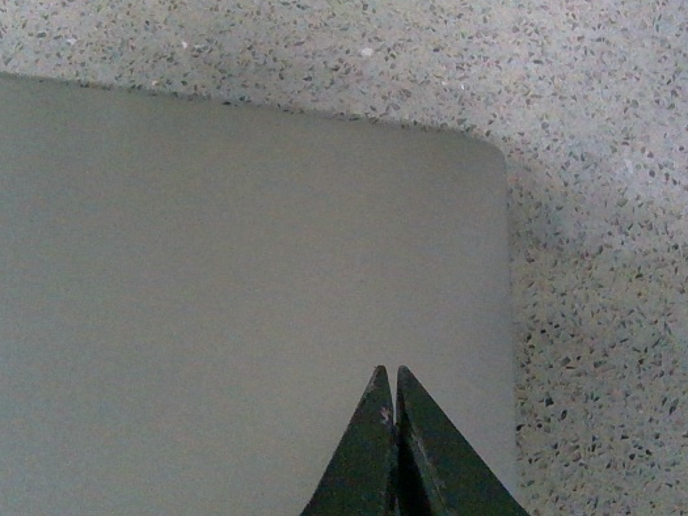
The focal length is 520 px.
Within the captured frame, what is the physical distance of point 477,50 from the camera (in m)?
0.204

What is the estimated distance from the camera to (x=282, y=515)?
0.510ft

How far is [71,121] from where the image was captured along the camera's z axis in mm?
196

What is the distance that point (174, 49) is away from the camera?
8.27 inches

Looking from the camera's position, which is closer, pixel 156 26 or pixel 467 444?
pixel 467 444

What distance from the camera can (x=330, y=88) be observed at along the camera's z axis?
0.203 m

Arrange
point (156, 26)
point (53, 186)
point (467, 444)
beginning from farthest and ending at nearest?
1. point (156, 26)
2. point (53, 186)
3. point (467, 444)

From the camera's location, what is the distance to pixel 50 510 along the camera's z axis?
0.156 metres

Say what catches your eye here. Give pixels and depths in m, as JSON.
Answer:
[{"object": "lid", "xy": [205, 283], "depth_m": 0.174}]

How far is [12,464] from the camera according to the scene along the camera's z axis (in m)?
0.160

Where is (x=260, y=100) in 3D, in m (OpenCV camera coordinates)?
(-0.033, -0.062, 0.203)

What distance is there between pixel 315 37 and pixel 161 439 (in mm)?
159

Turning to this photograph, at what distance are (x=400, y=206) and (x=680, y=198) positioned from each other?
3.99 inches

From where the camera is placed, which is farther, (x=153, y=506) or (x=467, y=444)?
(x=153, y=506)

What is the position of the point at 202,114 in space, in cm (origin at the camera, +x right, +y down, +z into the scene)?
(-5.3, -5.4, 19.4)

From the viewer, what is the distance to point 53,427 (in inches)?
6.42

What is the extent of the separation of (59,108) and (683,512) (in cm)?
26.0

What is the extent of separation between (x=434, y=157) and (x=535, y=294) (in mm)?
59
